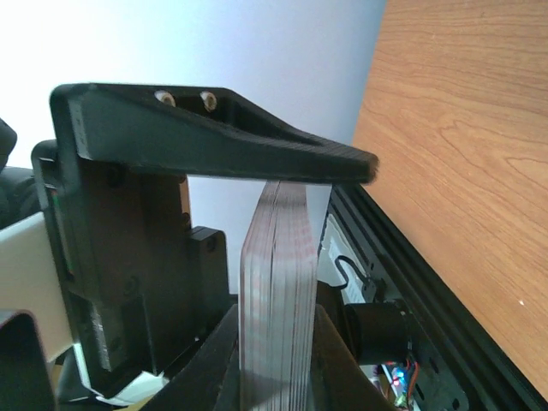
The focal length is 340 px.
- How far is the point at (93,151) from me, looking through this camera?
- 8.7 centimeters.
- Which sits closer to the camera, the point at (120,332) or the point at (134,125), in this frame?
- The point at (134,125).
- Would the point at (207,166) be more than 21 centimeters from the camera in this shot? Write 1 for yes and 0 for no.
- 0
- How far is the point at (177,256) from where the picture was taken?
- 13.8 centimeters.
- Depth to the point at (392,367), please.
- 36.7 centimeters.
- how far away is the point at (177,256) from the point at (392,367)
- 32.7 centimeters.
- How far does the point at (396,100) lie from the point of view of this shot?
- 40.0 centimeters.
